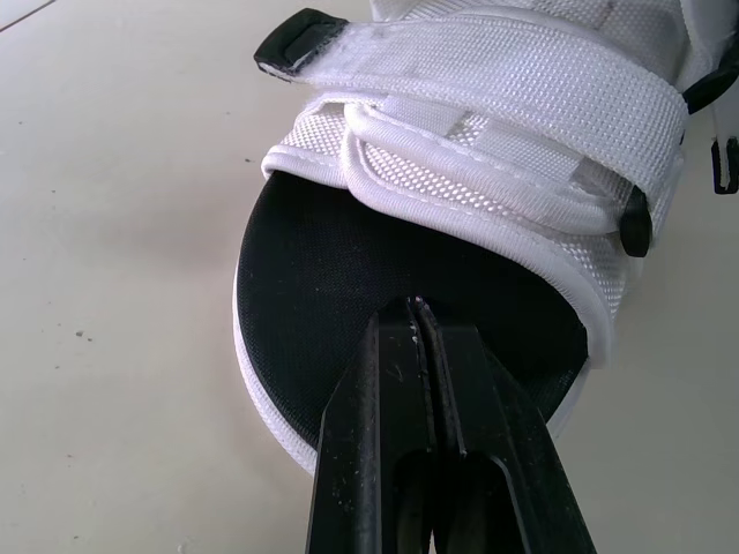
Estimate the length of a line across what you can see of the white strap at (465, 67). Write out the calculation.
Actual size ≈ 7.1 cm
Endpoints: (347, 28), (680, 139)
Size in pixels = √((680 - 347)² + (139 - 28)²) = 351 px
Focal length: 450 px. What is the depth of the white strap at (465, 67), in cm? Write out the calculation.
Depth = focal length × actual size / size in pixels = 450 × 7.1 / 351 = 9.1 cm
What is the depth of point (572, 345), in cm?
9.1
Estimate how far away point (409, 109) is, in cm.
8.7
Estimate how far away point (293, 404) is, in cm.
9.1
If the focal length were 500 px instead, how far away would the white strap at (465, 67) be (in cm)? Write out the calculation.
Depth = focal length × actual size / size in pixels = 500 × 7.1 / 351 = 10.1 cm
